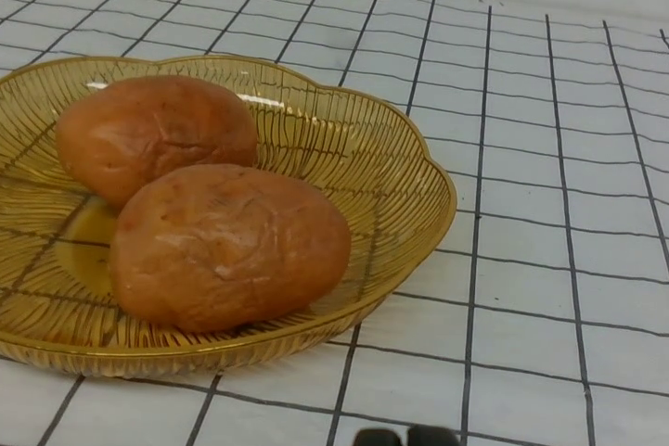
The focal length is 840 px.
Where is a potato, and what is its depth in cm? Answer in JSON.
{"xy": [230, 251], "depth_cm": 31.4}
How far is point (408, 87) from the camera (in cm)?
57.7
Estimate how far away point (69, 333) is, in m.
0.341
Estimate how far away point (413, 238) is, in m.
0.393
